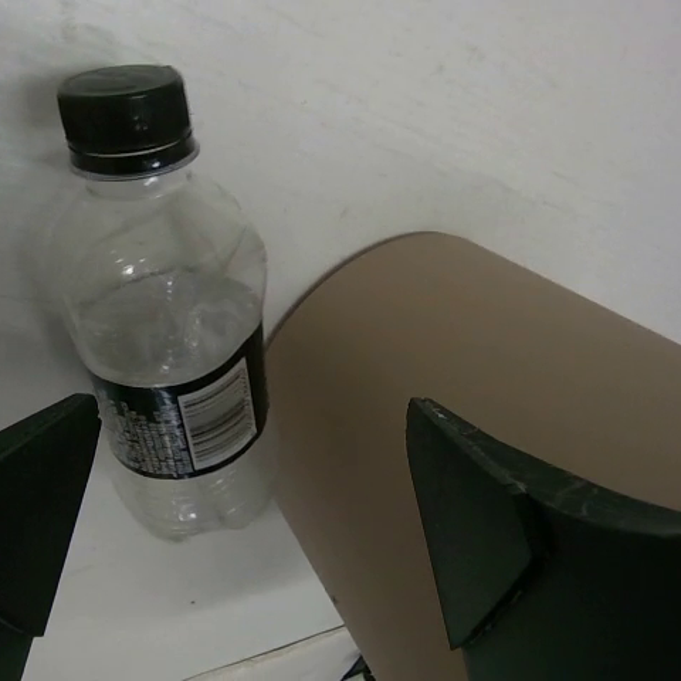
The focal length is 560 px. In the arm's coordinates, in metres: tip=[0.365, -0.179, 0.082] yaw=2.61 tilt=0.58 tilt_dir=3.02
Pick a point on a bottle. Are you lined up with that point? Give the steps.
Bottle: pixel (163, 268)
Where the gripper would land: (225, 379)
Error right in the image ≈ -0.009 m
Error up in the image ≈ 0.034 m
Image right, in the arm's axes = (cos(yaw), sin(yaw)) = (cos(2.61), sin(2.61)) = (-0.862, 0.507)
Image up, in the arm's axes = (-sin(yaw), cos(yaw)) = (-0.507, -0.862)
Move = error right × image right + error up × image up = -0.009 × (-0.862, 0.507) + 0.034 × (-0.507, -0.862) = (-0.009, -0.034) m
New position = tip + move = (0.365, -0.179) + (-0.009, -0.034) = (0.356, -0.213) m
Distance to move = √((-0.009)² + (-0.034)²) = 0.035 m
Lined up (within 0.02 m)? 0.035 ≥ 0.02, so no
